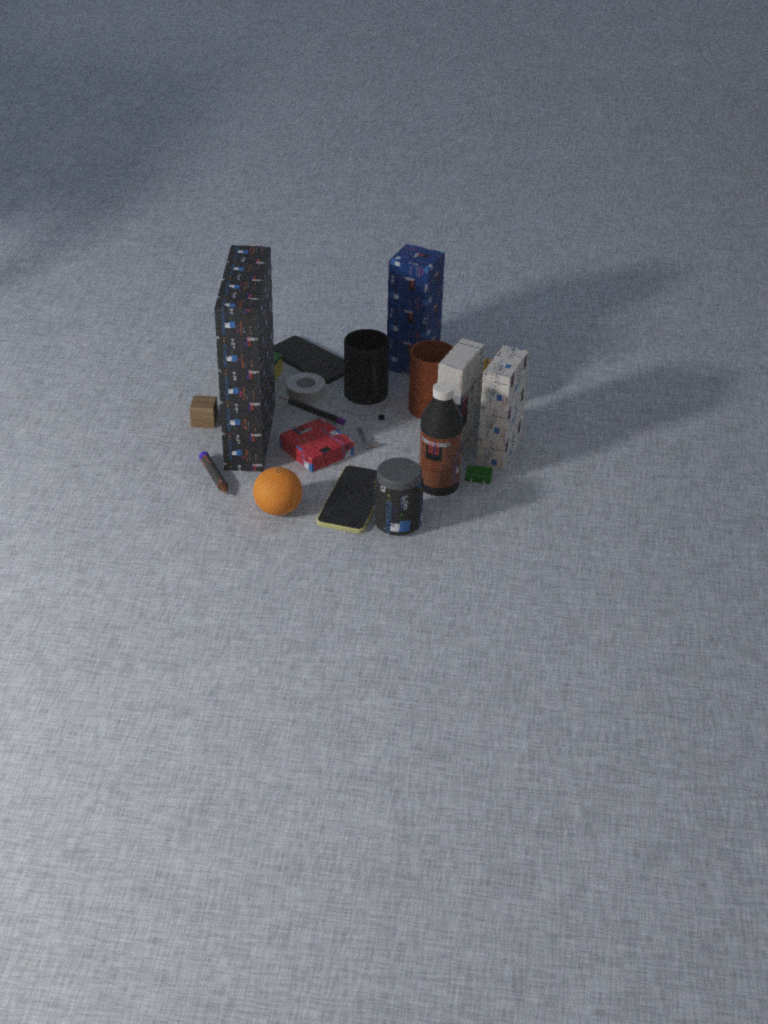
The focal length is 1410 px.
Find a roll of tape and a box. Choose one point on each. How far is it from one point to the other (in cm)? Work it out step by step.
Roll of tape: pixel (306, 387), depth ≈ 233.9 cm
Box: pixel (246, 357), depth ≈ 202.4 cm
Offset across the image ≈ 7.0 cm
Depth offset = 233.9 - 202.4 = 31.5 cm
Distance = √(offset across the image² + depth offset²) = √(7.0² + 31.5²) = 32.3 cm
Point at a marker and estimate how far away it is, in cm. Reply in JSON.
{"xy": [214, 472], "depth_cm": 211.6}
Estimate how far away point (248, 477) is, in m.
2.13
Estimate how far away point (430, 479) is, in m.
2.09
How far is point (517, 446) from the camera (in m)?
2.21
